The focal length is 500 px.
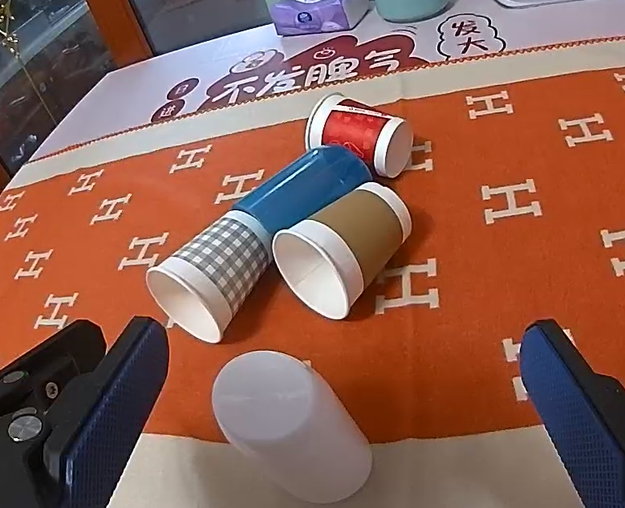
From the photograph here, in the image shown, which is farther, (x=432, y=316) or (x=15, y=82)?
(x=15, y=82)

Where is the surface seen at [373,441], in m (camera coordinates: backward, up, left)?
(-0.292, -0.118, -0.036)

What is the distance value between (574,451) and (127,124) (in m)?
0.78

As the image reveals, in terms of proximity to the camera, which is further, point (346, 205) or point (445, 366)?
point (346, 205)

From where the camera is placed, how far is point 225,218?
1.300ft

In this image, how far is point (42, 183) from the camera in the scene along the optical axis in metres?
0.70

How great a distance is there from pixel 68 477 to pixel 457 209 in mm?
377

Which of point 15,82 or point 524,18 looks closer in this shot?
point 524,18

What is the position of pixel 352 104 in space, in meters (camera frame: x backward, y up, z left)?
(-0.443, 0.138, -0.037)

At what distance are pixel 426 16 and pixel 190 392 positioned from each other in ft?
2.10

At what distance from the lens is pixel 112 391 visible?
0.09 m

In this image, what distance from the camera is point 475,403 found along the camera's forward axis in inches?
11.26

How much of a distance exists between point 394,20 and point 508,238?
50.1 centimetres

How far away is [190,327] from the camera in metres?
0.39

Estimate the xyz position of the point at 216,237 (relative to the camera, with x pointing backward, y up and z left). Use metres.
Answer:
(-0.373, 0.011, 0.074)

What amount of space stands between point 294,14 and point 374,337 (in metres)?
0.61

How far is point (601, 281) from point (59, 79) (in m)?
1.96

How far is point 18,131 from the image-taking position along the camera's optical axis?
1428 millimetres

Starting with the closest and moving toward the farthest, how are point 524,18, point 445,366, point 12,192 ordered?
point 445,366, point 524,18, point 12,192

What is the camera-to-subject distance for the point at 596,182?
14.48 inches

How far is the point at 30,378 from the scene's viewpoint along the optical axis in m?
0.13

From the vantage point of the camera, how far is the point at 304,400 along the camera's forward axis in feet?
0.73

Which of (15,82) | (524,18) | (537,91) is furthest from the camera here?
(15,82)
